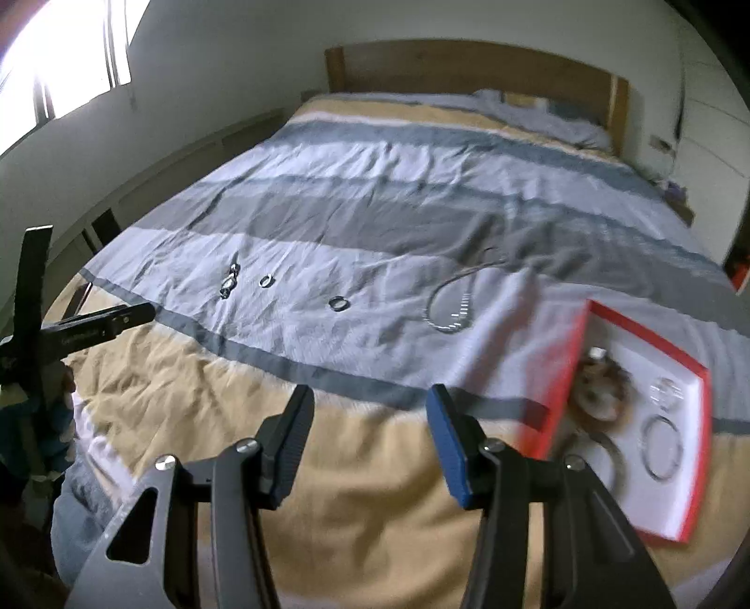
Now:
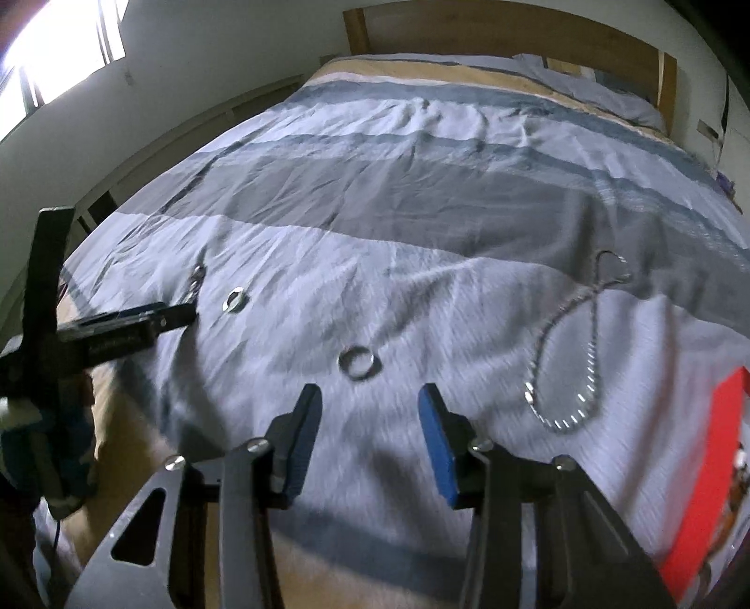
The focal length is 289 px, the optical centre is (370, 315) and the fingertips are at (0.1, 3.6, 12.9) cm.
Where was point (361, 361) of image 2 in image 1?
[340, 303]
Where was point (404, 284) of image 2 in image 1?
[362, 268]
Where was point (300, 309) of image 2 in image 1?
[307, 282]
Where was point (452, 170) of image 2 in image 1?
[397, 205]
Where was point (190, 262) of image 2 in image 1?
[226, 262]
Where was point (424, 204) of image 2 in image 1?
[377, 228]
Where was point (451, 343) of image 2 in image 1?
[385, 293]
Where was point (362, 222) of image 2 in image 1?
[339, 239]
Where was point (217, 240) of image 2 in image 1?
[245, 249]
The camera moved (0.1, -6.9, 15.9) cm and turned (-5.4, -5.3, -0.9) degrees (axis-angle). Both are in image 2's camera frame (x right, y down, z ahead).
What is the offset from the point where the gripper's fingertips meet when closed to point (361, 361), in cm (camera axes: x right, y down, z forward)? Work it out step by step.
Same point in image 1: (340, 303)
Lens distortion: small
Corrected for the turn = (340, 303) rotated by (5.4, 5.3, 0.9) degrees = (367, 275)
Shift in y = 275 − 361 = -86 px
Pixels from centre = 275 − 315 = -40 px
Depth = (focal length × move down − pixels from centre × move ahead) / shift = (289 × (-6.9) − (-40) × 15.9) / (-86) = (-1994.1 − (-636)) / (-86) = -1358.1 / (-86) = 15.8 cm
Right of the camera = (x − centre x) × depth / focal length = (361 − 370) × 15.8 / 289 = -0.5 cm
Down from the camera = (y − centre y) × depth / focal length = (361 − 315) × 15.8 / 289 = 2.5 cm
From the fingertips = (right, down, depth) − fingertips = (-0.5, 2.5, 15.8) − (0.1, 3.6, 12.9) = (-0.6, -1.1, 2.9) cm
If I closed now, would that point be between the fingertips? no
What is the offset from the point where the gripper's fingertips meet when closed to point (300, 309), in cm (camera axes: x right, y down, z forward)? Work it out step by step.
Same point in image 1: (307, 282)
Lens distortion: small
Corrected for the turn = (307, 282) rotated by (5.4, 5.3, 0.9) degrees = (335, 254)
Shift in y = 254 − 309 = -55 px
Pixels from centre = 254 − 315 = -61 px
Depth = (focal length × move down − pixels from centre × move ahead) / shift = (289 × (-6.9) − (-61) × 15.9) / (-55) = (-1994.1 − (-969.9)) / (-55) = -1024.2 / (-55) = 18.6 cm
Right of the camera = (x − centre x) × depth / focal length = (300 − 370) × 18.6 / 289 = -4.5 cm
Down from the camera = (y − centre y) × depth / focal length = (309 − 315) × 18.6 / 289 = -0.4 cm
From the fingertips = (right, down, depth) − fingertips = (-4.5, -0.4, 18.6) − (0.1, 3.6, 12.9) = (-4.6, -4.0, 5.7) cm
If I closed now, would that point be between the fingertips? no
